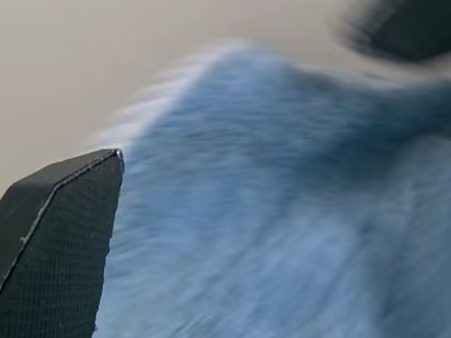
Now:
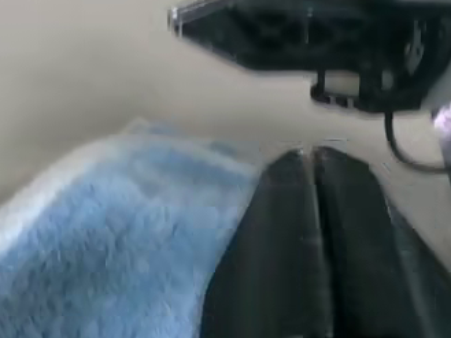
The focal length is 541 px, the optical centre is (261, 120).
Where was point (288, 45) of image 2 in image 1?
moved
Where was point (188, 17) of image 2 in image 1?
moved
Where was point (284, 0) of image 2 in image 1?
moved
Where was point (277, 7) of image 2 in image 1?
moved
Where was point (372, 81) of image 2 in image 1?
moved
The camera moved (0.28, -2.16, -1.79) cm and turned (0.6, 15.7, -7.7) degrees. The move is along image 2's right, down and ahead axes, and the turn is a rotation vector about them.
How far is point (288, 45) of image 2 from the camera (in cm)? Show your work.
Match in image 1: it moved, so can't triangulate
Depth by eye ~ 18.1 cm
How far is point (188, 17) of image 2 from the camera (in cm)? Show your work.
Match in image 1: it moved, so can't triangulate
Depth by eye ~ 16.3 cm
